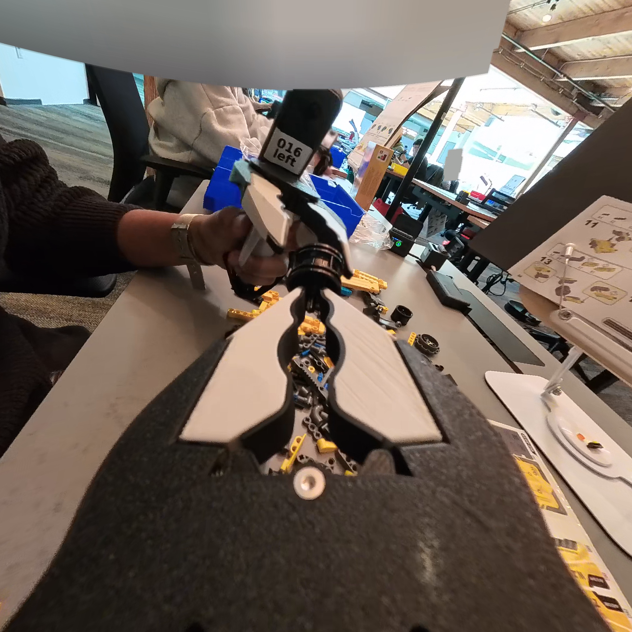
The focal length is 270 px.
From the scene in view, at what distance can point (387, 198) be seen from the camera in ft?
13.787

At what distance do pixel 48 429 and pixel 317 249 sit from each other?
21.2 cm

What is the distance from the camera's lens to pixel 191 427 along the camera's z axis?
0.067 metres

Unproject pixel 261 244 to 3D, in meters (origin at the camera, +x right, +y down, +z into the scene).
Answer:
(-0.050, -0.066, 0.246)

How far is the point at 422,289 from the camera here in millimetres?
594

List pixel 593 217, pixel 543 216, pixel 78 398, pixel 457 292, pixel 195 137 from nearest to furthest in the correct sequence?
1. pixel 78 398
2. pixel 593 217
3. pixel 543 216
4. pixel 457 292
5. pixel 195 137

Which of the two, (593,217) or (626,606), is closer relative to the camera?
(626,606)

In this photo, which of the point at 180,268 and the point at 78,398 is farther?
the point at 180,268

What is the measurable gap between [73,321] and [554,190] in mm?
1476

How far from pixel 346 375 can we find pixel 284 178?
0.214m

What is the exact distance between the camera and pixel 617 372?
0.259m

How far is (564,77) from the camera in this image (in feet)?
15.505

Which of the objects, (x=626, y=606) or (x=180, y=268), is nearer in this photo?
(x=626, y=606)

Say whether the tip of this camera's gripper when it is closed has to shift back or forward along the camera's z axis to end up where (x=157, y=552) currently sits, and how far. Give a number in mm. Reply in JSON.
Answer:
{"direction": "back", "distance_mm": 109}

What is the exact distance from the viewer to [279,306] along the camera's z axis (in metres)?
0.115

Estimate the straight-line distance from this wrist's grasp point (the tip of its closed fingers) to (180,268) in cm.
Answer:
28.0

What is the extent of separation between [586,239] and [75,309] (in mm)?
1545

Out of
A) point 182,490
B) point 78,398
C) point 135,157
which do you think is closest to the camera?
point 182,490

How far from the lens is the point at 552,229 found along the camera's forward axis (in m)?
0.335

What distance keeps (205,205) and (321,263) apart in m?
0.406

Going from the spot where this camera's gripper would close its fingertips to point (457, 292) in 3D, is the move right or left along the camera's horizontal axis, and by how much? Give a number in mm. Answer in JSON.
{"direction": "right", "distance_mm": 310}

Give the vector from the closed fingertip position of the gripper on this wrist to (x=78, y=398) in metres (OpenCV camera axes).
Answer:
(-0.175, 0.075, 0.043)

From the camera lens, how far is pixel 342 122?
4855 mm

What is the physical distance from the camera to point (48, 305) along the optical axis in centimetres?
108.4

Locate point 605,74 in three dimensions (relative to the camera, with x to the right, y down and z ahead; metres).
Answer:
(4.645, -3.874, 4.254)

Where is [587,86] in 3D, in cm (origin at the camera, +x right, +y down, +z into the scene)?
(501.8, -424.0, 489.7)

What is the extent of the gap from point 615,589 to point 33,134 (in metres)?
3.933
